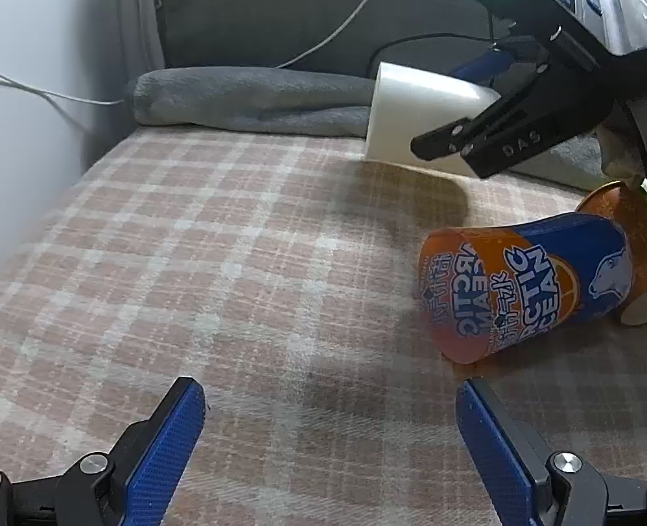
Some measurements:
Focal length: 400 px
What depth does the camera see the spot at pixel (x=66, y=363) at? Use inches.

It's 6.6 inches away.

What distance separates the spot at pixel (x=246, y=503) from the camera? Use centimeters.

Roughly 13.3 centimeters from the viewpoint.

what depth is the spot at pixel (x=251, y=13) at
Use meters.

I'd say 0.329 meters.

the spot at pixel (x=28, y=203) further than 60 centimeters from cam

nope

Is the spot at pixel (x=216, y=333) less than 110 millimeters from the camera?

nope

